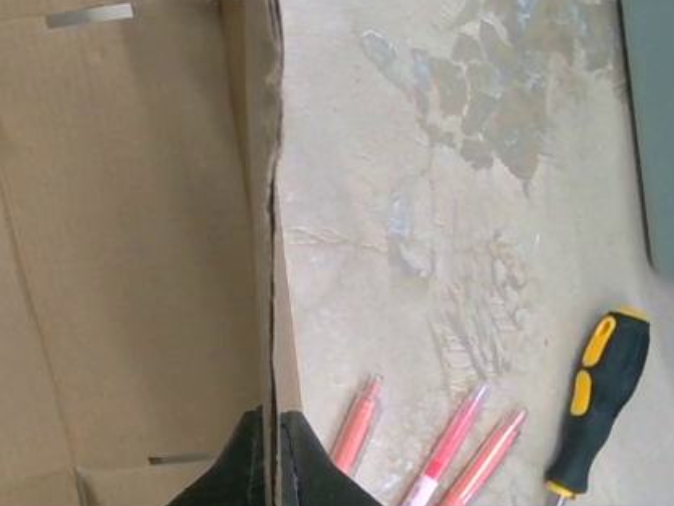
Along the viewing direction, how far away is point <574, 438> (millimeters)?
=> ~369 millimeters
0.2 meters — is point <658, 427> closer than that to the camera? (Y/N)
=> N
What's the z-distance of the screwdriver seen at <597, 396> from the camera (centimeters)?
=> ~36.5 centimeters
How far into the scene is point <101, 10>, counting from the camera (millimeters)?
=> ~228 millimeters
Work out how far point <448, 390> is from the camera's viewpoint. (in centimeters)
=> ~35.6 centimeters
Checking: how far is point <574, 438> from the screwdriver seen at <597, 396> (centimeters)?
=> ~2.5 centimeters
